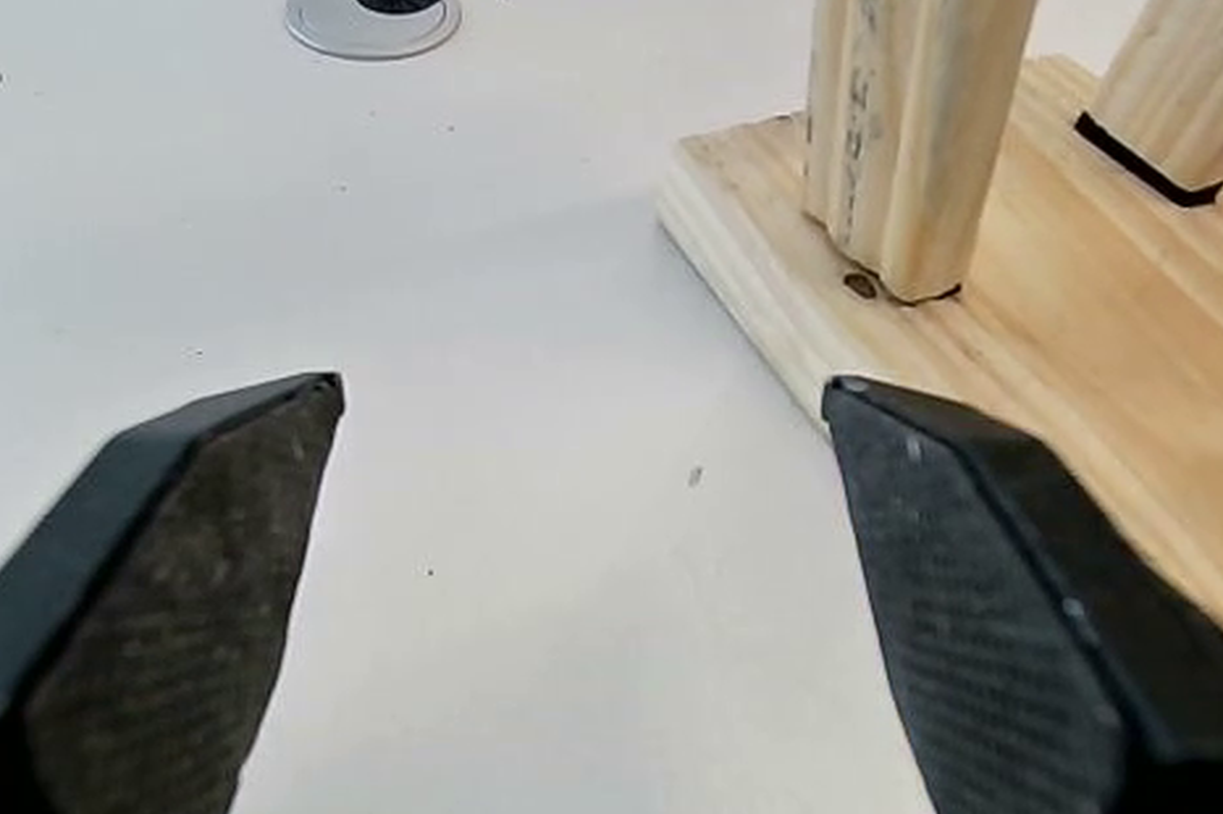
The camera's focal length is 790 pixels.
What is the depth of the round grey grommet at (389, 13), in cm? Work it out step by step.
True size ≈ 5.5 cm
Endpoints: (287, 13), (460, 13)
Apparent size = 460 - 287 = 173 px
Depth = focal length × true size / apparent size = 790 × 5.5 / 173 = 25.1 cm
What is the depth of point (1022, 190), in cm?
20.3
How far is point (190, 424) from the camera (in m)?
0.073
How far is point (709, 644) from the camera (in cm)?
14.0
